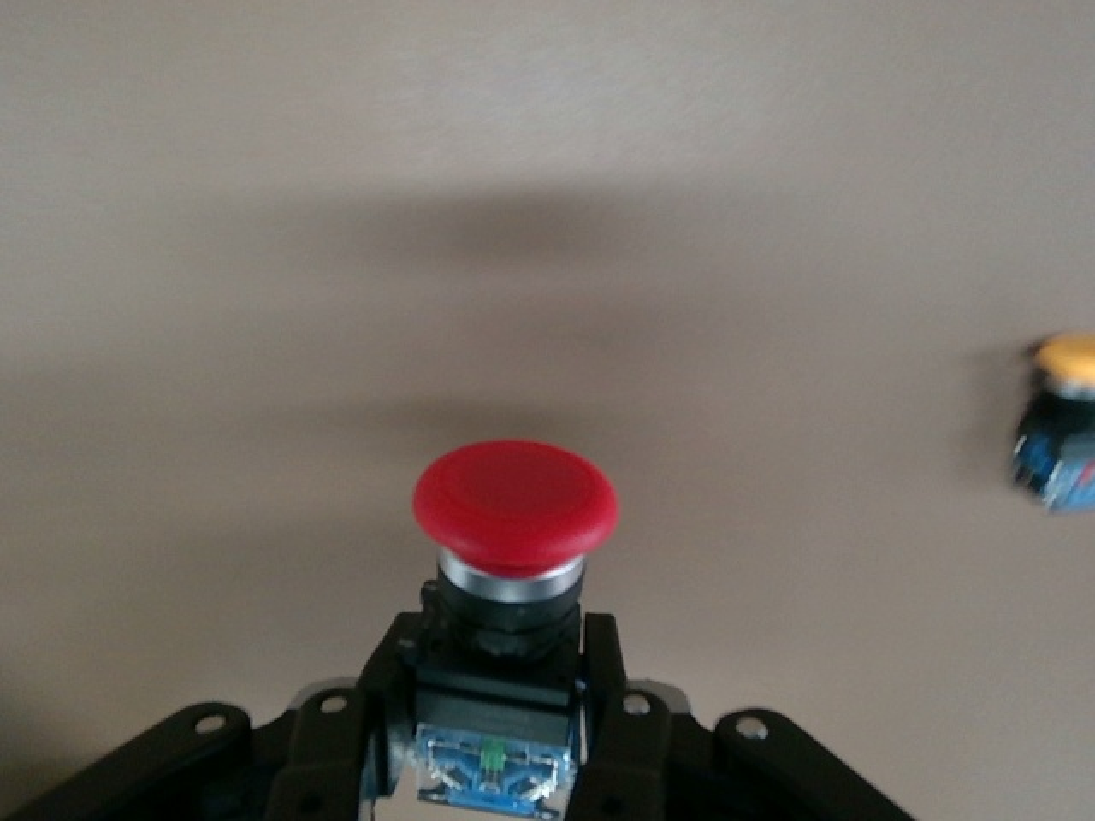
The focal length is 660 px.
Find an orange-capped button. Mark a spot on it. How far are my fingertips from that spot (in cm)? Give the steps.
Where the fingertips would meet: at (508, 654), depth ≈ 16.4 cm
Orange-capped button: at (1063, 438), depth ≈ 30.9 cm
Forward = object depth - fingertip depth = 30.9 - 16.4 = 14.5 cm
Right of the fingertips ≈ 25.2 cm
Down from the fingertips ≈ -4.8 cm
Total distance = √(forward² + right² + down²) = √(14.5² + 25.2² + (-4.8)²) = 29.5 cm
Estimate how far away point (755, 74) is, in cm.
27.5
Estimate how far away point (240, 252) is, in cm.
29.8
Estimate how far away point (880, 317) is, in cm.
31.3
